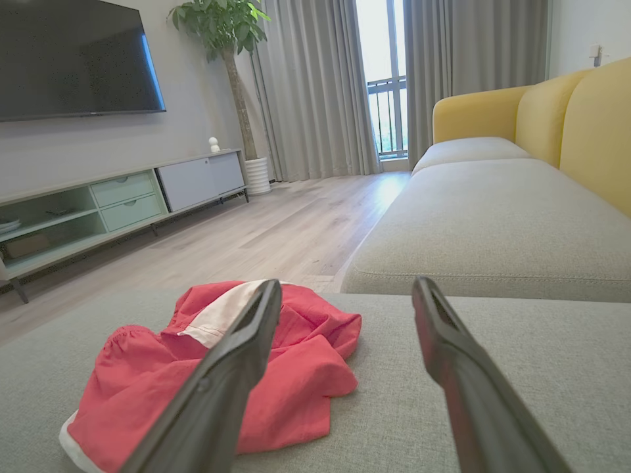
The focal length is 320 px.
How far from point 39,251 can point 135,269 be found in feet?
1.777

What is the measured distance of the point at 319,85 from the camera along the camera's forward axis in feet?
12.025

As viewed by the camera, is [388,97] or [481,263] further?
[388,97]

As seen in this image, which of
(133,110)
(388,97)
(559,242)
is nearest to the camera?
(559,242)

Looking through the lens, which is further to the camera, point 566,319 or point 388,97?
point 388,97

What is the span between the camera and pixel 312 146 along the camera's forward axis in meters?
3.910

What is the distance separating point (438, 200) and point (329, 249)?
86.4cm

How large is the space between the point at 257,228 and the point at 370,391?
207.8 cm

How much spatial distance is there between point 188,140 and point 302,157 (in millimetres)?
1366

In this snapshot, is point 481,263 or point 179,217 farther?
point 179,217

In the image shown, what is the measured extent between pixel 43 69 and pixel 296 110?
235.4 cm

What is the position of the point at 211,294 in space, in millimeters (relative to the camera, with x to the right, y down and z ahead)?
(-119, 68, 379)

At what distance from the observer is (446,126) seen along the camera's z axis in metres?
2.510

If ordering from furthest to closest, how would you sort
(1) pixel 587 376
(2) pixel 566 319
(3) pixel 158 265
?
1. (3) pixel 158 265
2. (2) pixel 566 319
3. (1) pixel 587 376

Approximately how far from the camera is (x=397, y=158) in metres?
3.670

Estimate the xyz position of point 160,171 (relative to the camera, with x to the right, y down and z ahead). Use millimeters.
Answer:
(-1049, -440, 2327)

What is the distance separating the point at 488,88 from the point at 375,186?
4.698 ft

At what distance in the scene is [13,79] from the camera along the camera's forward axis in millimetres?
1850

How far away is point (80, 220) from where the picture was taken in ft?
6.677

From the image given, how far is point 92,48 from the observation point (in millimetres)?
2229

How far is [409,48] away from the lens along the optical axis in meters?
3.196

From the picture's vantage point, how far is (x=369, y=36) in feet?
11.257

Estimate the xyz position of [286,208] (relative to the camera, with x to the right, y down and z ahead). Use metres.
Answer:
(-0.234, -0.223, 2.693)
